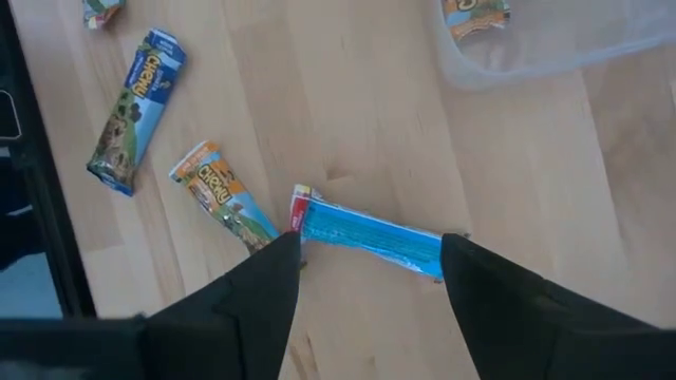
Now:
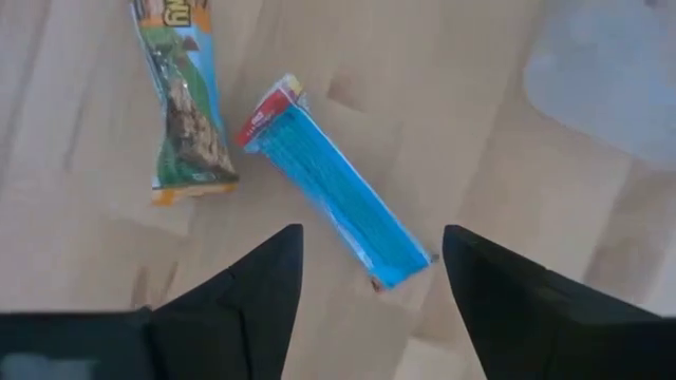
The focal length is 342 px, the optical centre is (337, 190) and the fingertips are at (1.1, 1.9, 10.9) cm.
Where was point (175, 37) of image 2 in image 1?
[229, 208]
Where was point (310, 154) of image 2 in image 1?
[334, 225]
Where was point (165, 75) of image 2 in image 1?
[235, 230]
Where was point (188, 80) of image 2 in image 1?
[248, 226]
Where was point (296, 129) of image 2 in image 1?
[318, 215]
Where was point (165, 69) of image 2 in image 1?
[234, 227]
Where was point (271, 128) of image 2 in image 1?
[306, 222]
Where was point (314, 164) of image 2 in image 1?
[339, 228]
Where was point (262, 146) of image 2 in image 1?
[306, 236]
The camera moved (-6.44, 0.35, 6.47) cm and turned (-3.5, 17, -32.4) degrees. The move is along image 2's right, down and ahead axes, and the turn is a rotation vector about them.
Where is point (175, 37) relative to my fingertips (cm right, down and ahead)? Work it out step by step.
Same point in image 1: (229, 208)
Lens distortion: small
Corrected for the turn = (229, 208) rotated by (3.5, -17, 32.4) degrees = (122, 88)
Parallax in x = 122 - 175 = -53 px
Pixels from centre = 122 - 337 = -215 px
Depth = (focal length × move right - pixels from centre × move ahead) / parallax = (342 × (-6.44) - (-215) × 6.47) / (-53) = (-2202.48 - (-1391.05)) / (-53) = -811.43 / (-53) = 15.3 cm
Right of the camera = (x - centre x) × depth / focal length = (175 - 337) × 15.3 / 342 = -7.2 cm
Down from the camera = (y - centre y) × depth / focal length = (37 - 190) × 15.3 / 342 = -6.8 cm
Offset = (right, down, depth) - fingertips = (-7.2, -6.8, 15.3) - (1.1, 1.9, 10.9) = (-8.3, -8.7, 4.4) cm
Is that point where the fingertips would close? no
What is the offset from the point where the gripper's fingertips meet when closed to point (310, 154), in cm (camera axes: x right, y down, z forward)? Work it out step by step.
Same point in image 1: (334, 225)
Lens distortion: small
Corrected for the turn = (334, 225) rotated by (3.5, -17, 32.4) degrees = (221, 170)
Parallax in x = 221 - 310 = -89 px
Pixels from centre = 221 - 337 = -116 px
Depth = (focal length × move right - pixels from centre × move ahead) / parallax = (342 × (-6.44) - (-116) × 6.47) / (-89) = (-2202.48 - (-750.52)) / (-89) = -1451.96 / (-89) = 16.3 cm
Right of the camera = (x - centre x) × depth / focal length = (310 - 337) × 16.3 / 342 = -1.3 cm
Down from the camera = (y - centre y) × depth / focal length = (154 - 190) × 16.3 / 342 = -1.7 cm
Offset = (right, down, depth) - fingertips = (-1.3, -1.7, 16.3) - (1.1, 1.9, 10.9) = (-2.4, -3.6, 5.4) cm
Is that point where the fingertips would close? no
